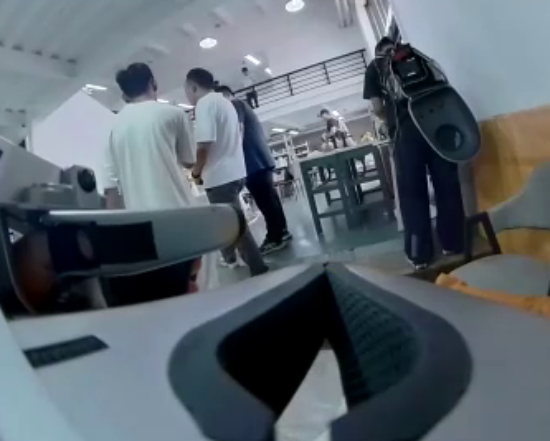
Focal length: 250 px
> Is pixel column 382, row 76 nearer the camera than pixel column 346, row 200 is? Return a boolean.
True
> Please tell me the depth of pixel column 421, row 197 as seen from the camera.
Approximately 1.30 meters
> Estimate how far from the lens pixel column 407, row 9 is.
Approximately 1.55 meters
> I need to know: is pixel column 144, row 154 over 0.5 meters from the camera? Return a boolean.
True
